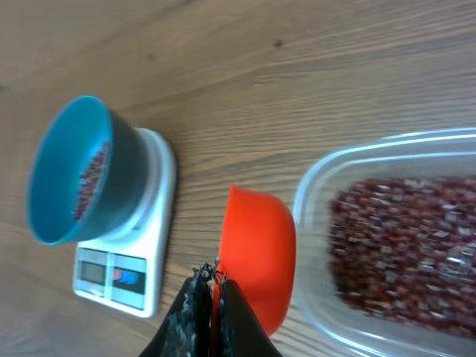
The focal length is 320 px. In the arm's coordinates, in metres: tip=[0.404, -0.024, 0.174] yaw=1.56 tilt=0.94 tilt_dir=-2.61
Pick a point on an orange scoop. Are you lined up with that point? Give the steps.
Orange scoop: pixel (258, 228)
Where the gripper would land if lowered vertically: (350, 292)
Error right in the picture ≈ 0.003 m
Error up in the picture ≈ 0.022 m
Picture right, in the arm's axes = (cos(yaw), sin(yaw)) = (cos(1.56), sin(1.56)) = (0.011, 1.000)
Picture up, in the arm's axes = (-sin(yaw), cos(yaw)) = (-1.000, 0.011)
Move = error right * picture right + error up * picture up = 0.003 * (0.011, 1.000) + 0.022 * (-1.000, 0.011) = (-0.022, 0.003) m
Goal = tip + move = (0.404, -0.024) + (-0.022, 0.003) = (0.382, -0.021) m
Distance to move = sqrt((-0.022)^2 + 0.003^2) = 0.022 m
Lined up (within 0.02 m)? 0.022 >= 0.02, so no
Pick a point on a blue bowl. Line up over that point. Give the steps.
Blue bowl: pixel (86, 127)
Where the gripper would land if lowered vertically: (350, 292)
Error right in the picture ≈ -0.290 m
Error up in the picture ≈ 0.192 m
Picture right, in the arm's axes = (cos(yaw), sin(yaw)) = (cos(1.56), sin(1.56)) = (0.011, 1.000)
Picture up, in the arm's axes = (-sin(yaw), cos(yaw)) = (-1.000, 0.011)
Move = error right * picture right + error up * picture up = -0.290 * (0.011, 1.000) + 0.192 * (-1.000, 0.011) = (-0.195, -0.288) m
Goal = tip + move = (0.404, -0.024) + (-0.195, -0.288) = (0.209, -0.312) m
Distance to move = sqrt((-0.195)^2 + (-0.288)^2) = 0.348 m
Lined up already (within 0.02 m)? 0.348 >= 0.02, so no
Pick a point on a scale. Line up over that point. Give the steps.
Scale: pixel (117, 278)
Where the gripper would land if lowered vertically: (350, 292)
Error right in the picture ≈ -0.268 m
Error up in the picture ≈ 0.011 m
Picture right, in the arm's axes = (cos(yaw), sin(yaw)) = (cos(1.56), sin(1.56)) = (0.011, 1.000)
Picture up, in the arm's axes = (-sin(yaw), cos(yaw)) = (-1.000, 0.011)
Move = error right * picture right + error up * picture up = -0.268 * (0.011, 1.000) + 0.011 * (-1.000, 0.011) = (-0.014, -0.268) m
Goal = tip + move = (0.404, -0.024) + (-0.014, -0.268) = (0.390, -0.292) m
Distance to move = sqrt((-0.014)^2 + (-0.268)^2) = 0.268 m
Lined up already (within 0.02 m)? 0.268 >= 0.02, so no
